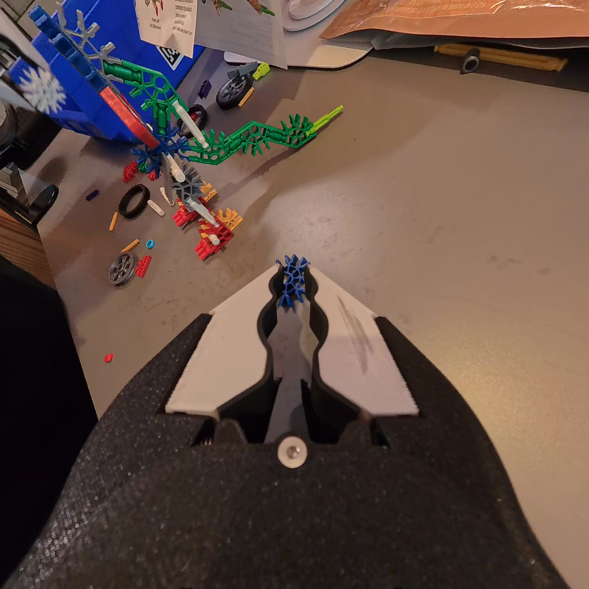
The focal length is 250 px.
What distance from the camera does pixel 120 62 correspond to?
13.5 cm

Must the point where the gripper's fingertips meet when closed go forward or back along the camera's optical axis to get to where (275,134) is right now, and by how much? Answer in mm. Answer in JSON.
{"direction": "forward", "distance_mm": 46}

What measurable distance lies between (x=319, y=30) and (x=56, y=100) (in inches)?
11.44

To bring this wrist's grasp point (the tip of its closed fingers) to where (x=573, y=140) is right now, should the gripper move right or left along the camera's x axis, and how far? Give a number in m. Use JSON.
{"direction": "right", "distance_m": 0.151}

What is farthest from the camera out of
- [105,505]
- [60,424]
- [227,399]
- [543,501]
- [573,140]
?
[60,424]

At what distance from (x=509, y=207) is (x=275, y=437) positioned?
0.611 ft

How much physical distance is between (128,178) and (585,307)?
0.44 meters

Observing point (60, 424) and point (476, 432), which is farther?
point (60, 424)

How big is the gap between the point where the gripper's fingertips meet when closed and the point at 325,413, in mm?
93

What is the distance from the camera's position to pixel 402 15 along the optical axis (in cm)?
19.0

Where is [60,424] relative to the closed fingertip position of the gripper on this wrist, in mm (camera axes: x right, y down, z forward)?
(-209, 131, 68)

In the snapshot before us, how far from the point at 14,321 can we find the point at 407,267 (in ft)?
1.12

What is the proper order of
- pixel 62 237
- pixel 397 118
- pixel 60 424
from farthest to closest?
1. pixel 62 237
2. pixel 60 424
3. pixel 397 118

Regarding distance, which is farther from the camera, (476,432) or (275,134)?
(275,134)

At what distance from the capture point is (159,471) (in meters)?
0.05

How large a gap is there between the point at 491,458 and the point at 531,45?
22.1 cm

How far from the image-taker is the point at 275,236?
0.20 meters

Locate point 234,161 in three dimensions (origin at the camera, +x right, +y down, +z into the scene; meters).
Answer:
(-0.060, -0.135, 0.250)

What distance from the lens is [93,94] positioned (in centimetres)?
28.6

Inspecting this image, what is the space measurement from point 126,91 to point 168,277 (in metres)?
0.24

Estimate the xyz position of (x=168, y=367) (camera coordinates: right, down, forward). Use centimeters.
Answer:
(-3.8, 2.2, 7.5)

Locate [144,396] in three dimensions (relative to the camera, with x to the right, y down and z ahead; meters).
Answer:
(-0.040, 0.027, 0.066)

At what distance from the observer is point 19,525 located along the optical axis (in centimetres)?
18.2

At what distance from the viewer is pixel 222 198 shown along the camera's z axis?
0.785ft

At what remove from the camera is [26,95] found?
0.25 meters

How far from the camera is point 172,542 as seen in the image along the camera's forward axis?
4.0 cm

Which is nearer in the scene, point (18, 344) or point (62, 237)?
point (18, 344)
